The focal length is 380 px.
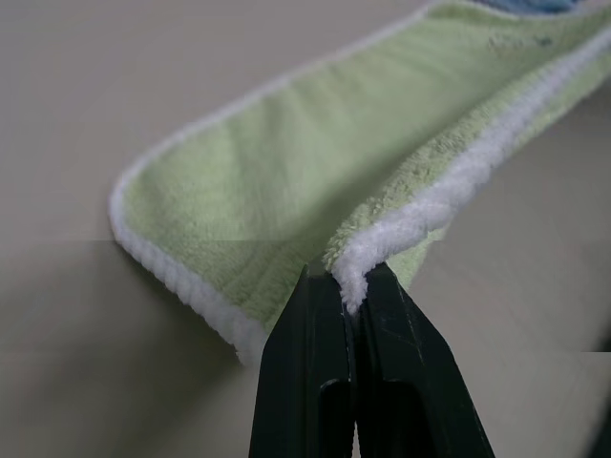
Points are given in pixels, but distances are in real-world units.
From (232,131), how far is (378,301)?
15.3 centimetres

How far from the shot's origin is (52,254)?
162mm

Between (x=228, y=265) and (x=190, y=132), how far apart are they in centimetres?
10.6

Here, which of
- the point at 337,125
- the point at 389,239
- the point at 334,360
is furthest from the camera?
the point at 337,125

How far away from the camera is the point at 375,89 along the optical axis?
24.7 cm

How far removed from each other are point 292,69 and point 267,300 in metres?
0.205

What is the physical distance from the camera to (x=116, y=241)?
0.169m

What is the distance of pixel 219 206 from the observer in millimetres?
163

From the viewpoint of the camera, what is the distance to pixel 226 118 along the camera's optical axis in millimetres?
216

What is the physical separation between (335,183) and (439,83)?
126 millimetres

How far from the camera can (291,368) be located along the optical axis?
6.1 centimetres

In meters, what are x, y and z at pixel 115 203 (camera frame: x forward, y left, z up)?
(0.177, 0.090, 0.013)

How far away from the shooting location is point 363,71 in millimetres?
260

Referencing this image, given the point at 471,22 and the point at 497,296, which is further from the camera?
the point at 471,22

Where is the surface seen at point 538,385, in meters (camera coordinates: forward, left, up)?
(0.163, -0.103, -0.068)

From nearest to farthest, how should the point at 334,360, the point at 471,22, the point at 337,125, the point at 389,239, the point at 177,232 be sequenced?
the point at 334,360, the point at 389,239, the point at 177,232, the point at 337,125, the point at 471,22

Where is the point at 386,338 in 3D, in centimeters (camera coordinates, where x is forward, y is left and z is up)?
(6.4, -1.4, -1.8)

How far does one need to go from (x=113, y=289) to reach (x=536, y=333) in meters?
0.193

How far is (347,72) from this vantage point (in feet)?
0.848

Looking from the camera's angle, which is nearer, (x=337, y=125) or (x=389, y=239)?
(x=389, y=239)

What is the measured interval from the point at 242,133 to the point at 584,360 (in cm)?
20.0

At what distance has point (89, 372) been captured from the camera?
0.137 meters

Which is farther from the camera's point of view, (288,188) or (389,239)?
(288,188)
